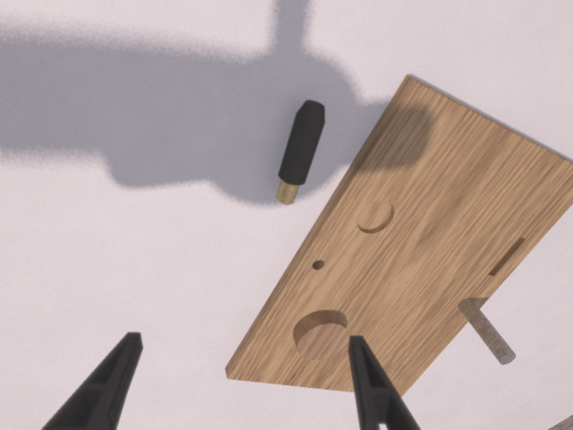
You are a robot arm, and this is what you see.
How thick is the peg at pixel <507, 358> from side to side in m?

0.011

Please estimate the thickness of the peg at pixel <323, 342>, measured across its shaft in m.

0.033

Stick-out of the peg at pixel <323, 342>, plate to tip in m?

0.011

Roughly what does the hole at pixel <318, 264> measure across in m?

0.007

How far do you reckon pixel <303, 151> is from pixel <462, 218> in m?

0.118

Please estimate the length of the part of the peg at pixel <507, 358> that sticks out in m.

0.048

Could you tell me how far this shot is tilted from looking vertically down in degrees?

38

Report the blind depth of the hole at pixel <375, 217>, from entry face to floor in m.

0.004

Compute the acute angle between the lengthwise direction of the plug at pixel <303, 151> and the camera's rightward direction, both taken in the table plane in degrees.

74

